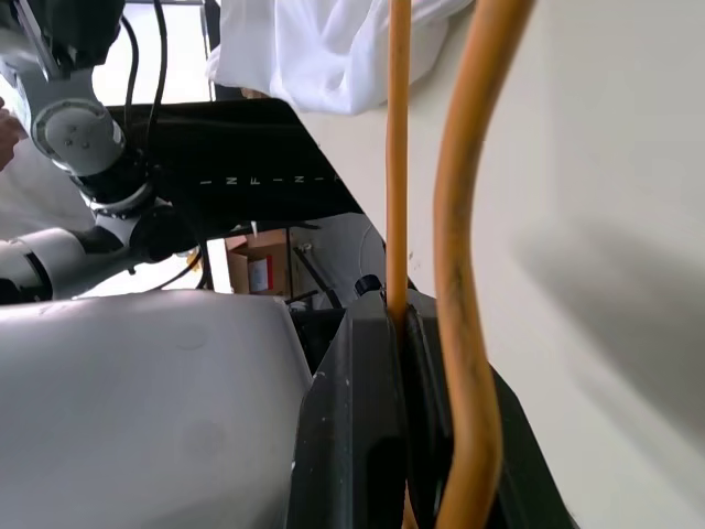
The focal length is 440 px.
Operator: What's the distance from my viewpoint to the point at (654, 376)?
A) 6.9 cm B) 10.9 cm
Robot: B
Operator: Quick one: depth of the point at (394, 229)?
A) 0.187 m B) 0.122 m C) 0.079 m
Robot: C
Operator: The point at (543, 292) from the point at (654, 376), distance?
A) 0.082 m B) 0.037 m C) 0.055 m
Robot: B
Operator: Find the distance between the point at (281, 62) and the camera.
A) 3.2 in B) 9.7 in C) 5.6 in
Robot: B
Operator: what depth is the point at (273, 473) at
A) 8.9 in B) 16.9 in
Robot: A
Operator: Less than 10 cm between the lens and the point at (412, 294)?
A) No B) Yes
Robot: B
